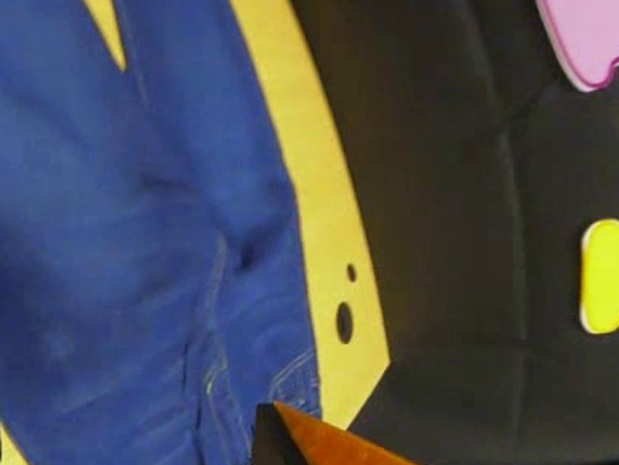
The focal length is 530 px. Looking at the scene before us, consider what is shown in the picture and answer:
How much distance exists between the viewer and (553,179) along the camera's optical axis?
22.75 inches

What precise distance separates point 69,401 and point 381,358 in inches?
22.78

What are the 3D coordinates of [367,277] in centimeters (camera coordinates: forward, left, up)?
(73.7, -8.5, -7.3)

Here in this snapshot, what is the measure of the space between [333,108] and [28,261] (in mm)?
538

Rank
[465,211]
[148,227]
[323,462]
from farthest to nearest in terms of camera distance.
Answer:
1. [465,211]
2. [148,227]
3. [323,462]

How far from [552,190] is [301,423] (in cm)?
54.7

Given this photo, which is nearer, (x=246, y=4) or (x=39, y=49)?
(x=39, y=49)

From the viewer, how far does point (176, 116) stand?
0.393 m

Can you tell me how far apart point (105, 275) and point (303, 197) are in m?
0.332

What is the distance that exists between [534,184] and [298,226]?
0.995 ft

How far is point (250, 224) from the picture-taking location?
459 mm

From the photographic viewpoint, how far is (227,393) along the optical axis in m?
0.381

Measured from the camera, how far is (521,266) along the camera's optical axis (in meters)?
0.634

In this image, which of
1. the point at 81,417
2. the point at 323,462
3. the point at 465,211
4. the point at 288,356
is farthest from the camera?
the point at 465,211

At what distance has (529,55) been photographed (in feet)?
1.760

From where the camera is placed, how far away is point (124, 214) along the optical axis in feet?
0.988

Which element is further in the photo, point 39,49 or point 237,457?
point 237,457

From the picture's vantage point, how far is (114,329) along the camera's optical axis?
28.2 centimetres

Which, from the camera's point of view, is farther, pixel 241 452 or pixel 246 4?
pixel 246 4

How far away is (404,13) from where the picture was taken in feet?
1.940

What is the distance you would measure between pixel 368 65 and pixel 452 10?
144mm

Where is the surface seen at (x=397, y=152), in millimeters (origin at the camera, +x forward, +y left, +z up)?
(674, -122, 116)

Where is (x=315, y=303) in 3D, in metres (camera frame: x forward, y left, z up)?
(0.575, -0.010, -0.089)
